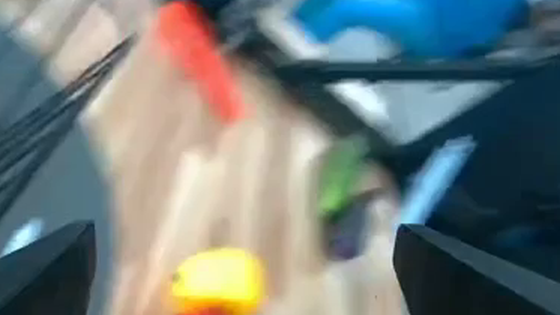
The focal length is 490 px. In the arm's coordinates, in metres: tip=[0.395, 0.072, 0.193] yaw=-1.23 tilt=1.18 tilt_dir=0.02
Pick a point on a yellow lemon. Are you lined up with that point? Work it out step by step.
Yellow lemon: pixel (219, 276)
Going straight down, the gripper lands: below the image
Gap right in the image ≈ 0.120 m
Gap up in the image ≈ 0.103 m
Image right, in the arm's axes = (cos(yaw), sin(yaw)) = (cos(-1.23), sin(-1.23)) = (0.334, -0.942)
Image up, in the arm's axes = (-sin(yaw), cos(yaw)) = (0.942, 0.334)
Move = gap right * image right + gap up * image up = 0.120 * (0.334, -0.942) + 0.103 * (0.942, 0.334) = (0.137, -0.079) m
New position = tip + move = (0.395, 0.072) + (0.137, -0.079) = (0.532, -0.007) m
Length of the move = sqrt(0.137^2 + (-0.079)^2) = 0.158 m
Lined up (within 0.02 m)? 0.158 >= 0.02, so no
